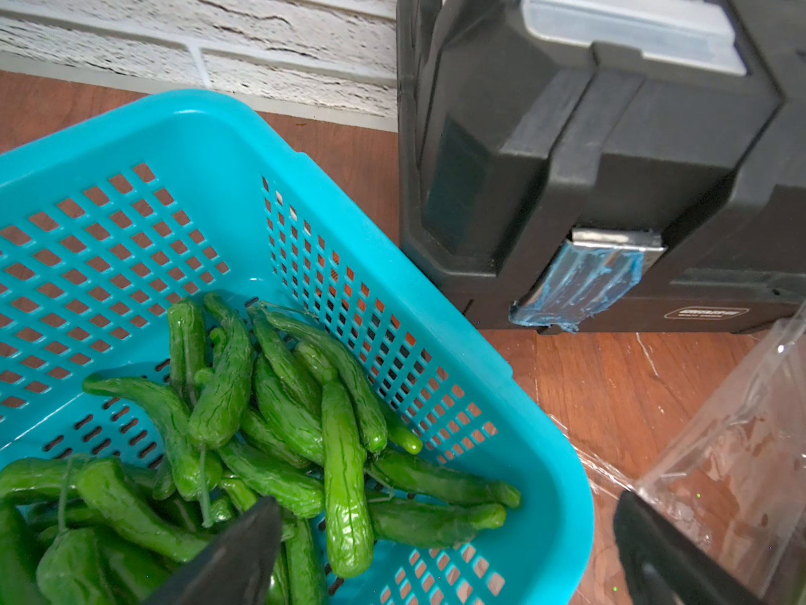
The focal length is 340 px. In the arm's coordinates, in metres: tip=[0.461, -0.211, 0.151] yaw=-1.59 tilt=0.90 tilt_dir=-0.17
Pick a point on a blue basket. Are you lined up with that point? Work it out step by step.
Blue basket: at (131, 131)
Where the gripper would land, going straight down: (419, 487)
Offset right in the image: about -0.146 m
Offset up in the image: about 0.142 m
Image right, in the arm's axes = (cos(yaw), sin(yaw)) = (cos(-1.59), sin(-1.59)) = (-0.019, -1.000)
Image up, in the arm's axes = (-sin(yaw), cos(yaw)) = (1.000, -0.019)
Move = offset right * image right + offset up * image up = -0.146 * (-0.019, -1.000) + 0.142 * (1.000, -0.019) = (0.145, 0.143) m
Goal = tip + move = (0.461, -0.211) + (0.145, 0.143) = (0.606, -0.068) m
Distance to move = sqrt(0.145^2 + 0.143^2) = 0.204 m
Lined up (within 0.02 m)? 0.204 >= 0.02, so no
